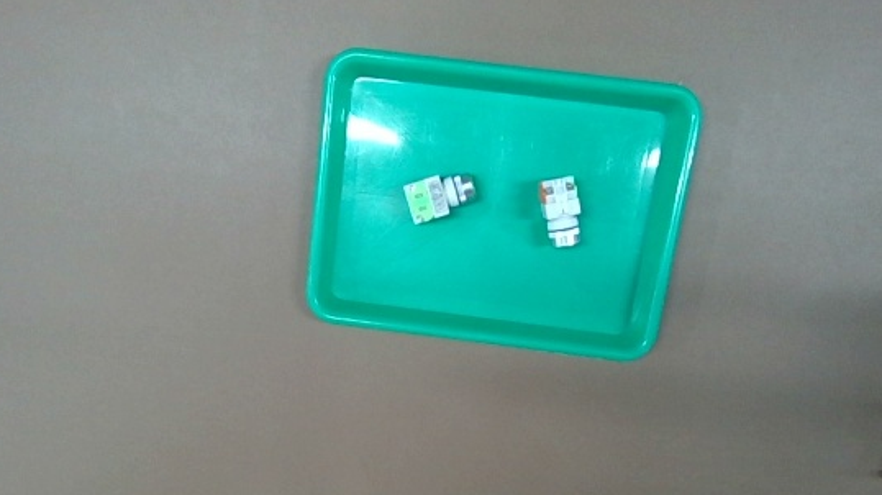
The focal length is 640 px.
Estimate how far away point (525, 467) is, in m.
0.67
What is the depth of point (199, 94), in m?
0.60
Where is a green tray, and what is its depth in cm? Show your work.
Position in the image: (479, 274)
Edges: (318, 184), (680, 225)
Size in pixels = √((680 − 318)² + (225 − 184)²) = 364 px
True size ≈ 33.7 cm
Distance = focal length × true size / size in pixels = 640 × 33.7 / 364 = 59.3 cm
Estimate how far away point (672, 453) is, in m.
0.65
